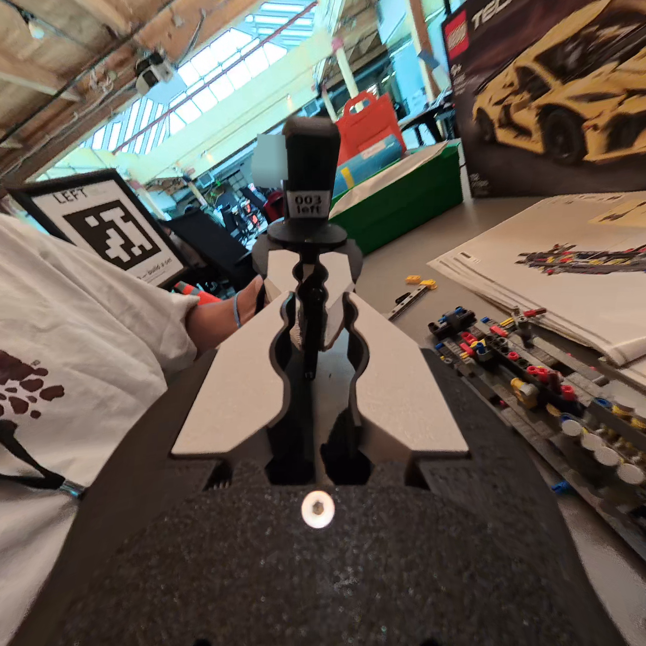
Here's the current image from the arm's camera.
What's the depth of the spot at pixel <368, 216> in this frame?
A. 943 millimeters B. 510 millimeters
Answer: B
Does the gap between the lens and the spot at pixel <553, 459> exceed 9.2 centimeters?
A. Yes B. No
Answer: A
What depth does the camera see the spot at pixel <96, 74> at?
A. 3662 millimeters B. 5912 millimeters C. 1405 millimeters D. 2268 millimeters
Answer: A
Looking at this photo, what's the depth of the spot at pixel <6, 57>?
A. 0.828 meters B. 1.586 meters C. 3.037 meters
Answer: C
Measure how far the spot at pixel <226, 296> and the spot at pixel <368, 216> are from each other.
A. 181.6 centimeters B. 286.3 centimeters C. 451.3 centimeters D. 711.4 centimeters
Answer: B
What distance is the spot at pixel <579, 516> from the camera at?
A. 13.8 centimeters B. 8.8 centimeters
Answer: A
